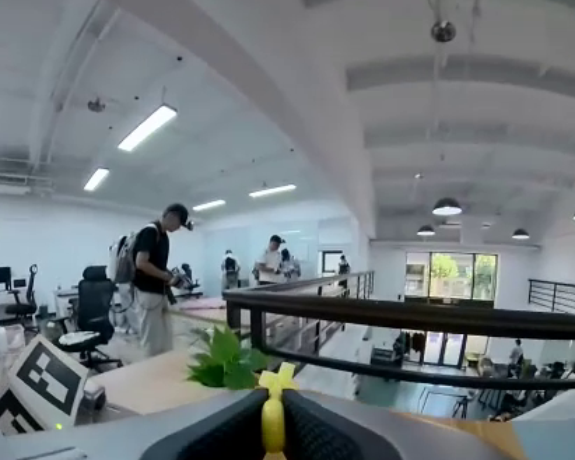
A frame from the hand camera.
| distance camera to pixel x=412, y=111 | 311 cm. |
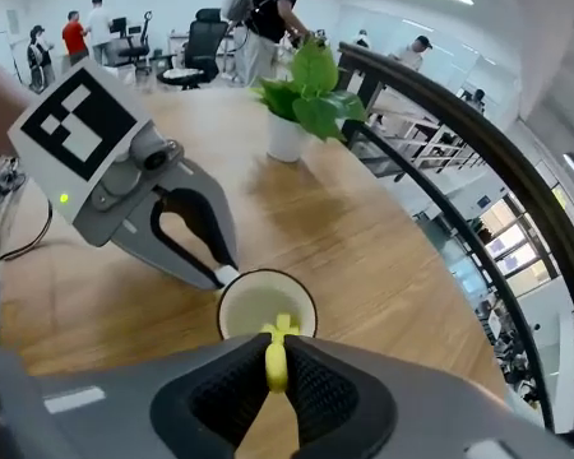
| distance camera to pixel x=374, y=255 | 32 cm. |
